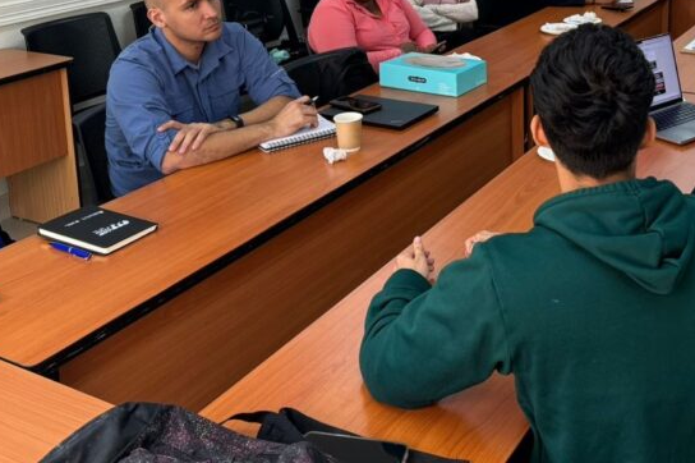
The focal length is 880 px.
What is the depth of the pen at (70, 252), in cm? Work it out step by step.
Opposite edges: (48, 242), (91, 257)
Real span across the view: about 10.7 cm
Span in the image = sqrt((91 - 48)^2 + (257 - 242)^2) = 46 px
Depth = focal length * real span / span in the image = 880 * 10.7 / 46 = 204.7 cm
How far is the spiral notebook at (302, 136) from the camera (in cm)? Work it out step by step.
Opposite edges: (259, 145), (335, 126)
Real span across the view: about 25.3 cm
Span in the image = sqrt((335 - 259)^2 + (145 - 126)^2) = 78 px
Depth = focal length * real span / span in the image = 880 * 25.3 / 78 = 285.4 cm
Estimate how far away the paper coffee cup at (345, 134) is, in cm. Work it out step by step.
Opposite edges: (348, 111), (348, 152)
Real span across the view: about 12.3 cm
Span in the image = 152 - 111 = 41 px
Depth = focal length * real span / span in the image = 880 * 12.3 / 41 = 264.0 cm
